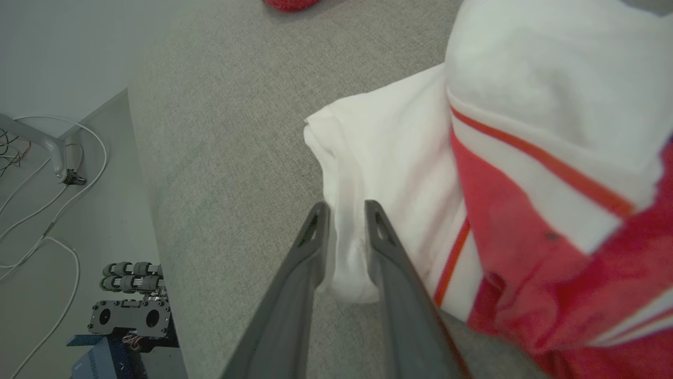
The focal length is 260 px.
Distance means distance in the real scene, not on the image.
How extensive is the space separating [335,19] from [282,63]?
5.8 centimetres

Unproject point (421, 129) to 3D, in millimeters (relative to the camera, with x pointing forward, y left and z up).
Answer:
(127, -41, 29)

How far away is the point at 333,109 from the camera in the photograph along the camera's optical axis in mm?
156

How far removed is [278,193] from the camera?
6.49 inches

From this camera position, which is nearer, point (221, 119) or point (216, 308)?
point (216, 308)

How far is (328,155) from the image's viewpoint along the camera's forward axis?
0.472 ft

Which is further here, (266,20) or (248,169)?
(266,20)

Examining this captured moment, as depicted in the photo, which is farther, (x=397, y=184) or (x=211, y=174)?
(x=211, y=174)

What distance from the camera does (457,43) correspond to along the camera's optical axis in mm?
107

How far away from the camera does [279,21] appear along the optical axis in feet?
0.787

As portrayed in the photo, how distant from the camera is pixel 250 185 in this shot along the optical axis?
0.579 ft

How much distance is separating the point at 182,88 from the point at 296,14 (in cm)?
13.3

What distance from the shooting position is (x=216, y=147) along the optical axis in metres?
0.204

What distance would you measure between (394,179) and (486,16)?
78mm

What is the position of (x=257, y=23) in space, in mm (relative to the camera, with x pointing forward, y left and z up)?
(251, 78, 162)

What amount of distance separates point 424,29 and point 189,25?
285 mm

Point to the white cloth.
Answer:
(395, 147)

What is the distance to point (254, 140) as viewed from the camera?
190 mm
